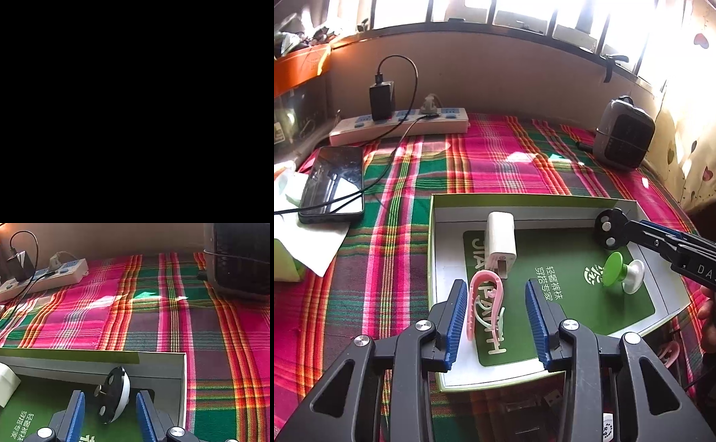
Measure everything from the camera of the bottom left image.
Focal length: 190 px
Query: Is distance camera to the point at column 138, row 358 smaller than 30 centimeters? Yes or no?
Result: yes
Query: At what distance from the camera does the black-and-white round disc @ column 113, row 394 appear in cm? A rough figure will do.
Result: About 13 centimeters.
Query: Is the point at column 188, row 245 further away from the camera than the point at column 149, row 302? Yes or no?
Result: yes
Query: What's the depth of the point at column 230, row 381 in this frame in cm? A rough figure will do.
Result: 16 centimeters or so.
